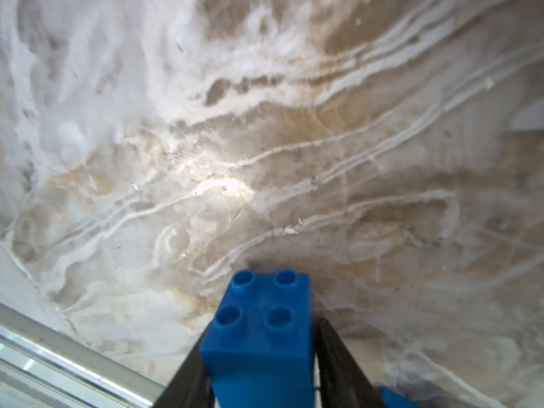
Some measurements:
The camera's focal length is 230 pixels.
The spot at pixel 64,298 vs the spot at pixel 384,282: is the first one nearer the camera?
Answer: no
The spot at pixel 222,21 vs the spot at pixel 519,346: is the first one nearer the camera?
Answer: yes
The spot at pixel 107,198 vs the square blue lego at 262,328: is the first one nearer the camera?
Answer: no
Depth of the spot at pixel 428,218 from the viewer?
Answer: 7.2 cm
For this image, determine the depth of the spot at pixel 400,300.
Answer: 8.6 cm
